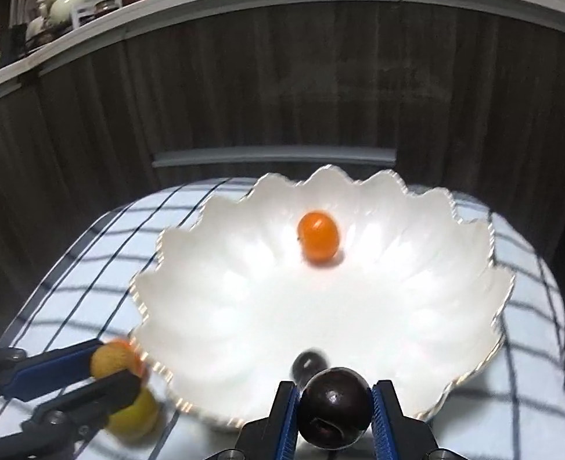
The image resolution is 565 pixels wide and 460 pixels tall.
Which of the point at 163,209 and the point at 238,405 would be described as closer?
the point at 238,405

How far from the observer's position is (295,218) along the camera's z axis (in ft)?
1.224

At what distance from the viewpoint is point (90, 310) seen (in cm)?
34.1

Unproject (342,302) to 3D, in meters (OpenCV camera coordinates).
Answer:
(0.051, 0.062, 0.300)

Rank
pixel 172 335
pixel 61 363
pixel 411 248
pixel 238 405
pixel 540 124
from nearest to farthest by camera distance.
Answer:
pixel 61 363 → pixel 238 405 → pixel 172 335 → pixel 411 248 → pixel 540 124

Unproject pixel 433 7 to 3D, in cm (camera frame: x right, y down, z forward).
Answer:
(24.5, -41.5, 51.4)

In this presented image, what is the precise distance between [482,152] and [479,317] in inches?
21.80

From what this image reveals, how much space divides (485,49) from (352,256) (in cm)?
50.4

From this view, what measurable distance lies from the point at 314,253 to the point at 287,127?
18.77 inches

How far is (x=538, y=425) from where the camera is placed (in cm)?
16.8

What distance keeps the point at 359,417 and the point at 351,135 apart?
0.675m

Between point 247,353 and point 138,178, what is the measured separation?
787mm

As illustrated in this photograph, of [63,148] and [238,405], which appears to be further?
[63,148]

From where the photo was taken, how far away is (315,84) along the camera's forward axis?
2.196 feet

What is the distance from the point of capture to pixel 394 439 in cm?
7.6

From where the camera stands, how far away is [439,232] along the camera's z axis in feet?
0.984

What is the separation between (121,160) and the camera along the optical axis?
2.948ft

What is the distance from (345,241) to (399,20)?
0.464 metres

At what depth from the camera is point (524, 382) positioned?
0.199m

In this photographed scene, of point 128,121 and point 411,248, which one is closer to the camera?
point 411,248

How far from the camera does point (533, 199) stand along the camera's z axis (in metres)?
0.647

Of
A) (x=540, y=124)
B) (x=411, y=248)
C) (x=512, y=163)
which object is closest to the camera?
(x=411, y=248)

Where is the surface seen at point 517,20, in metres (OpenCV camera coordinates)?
(0.395, -0.412, 0.467)
